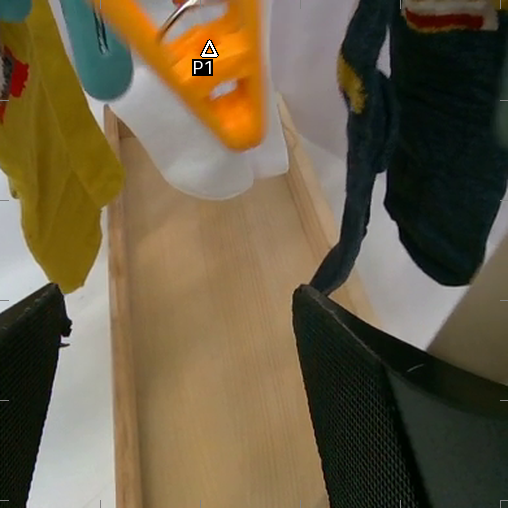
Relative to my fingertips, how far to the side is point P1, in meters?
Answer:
It's 0.007 m to the right.
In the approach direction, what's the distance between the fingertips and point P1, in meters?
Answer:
Point P1 is 0.015 m ahead.
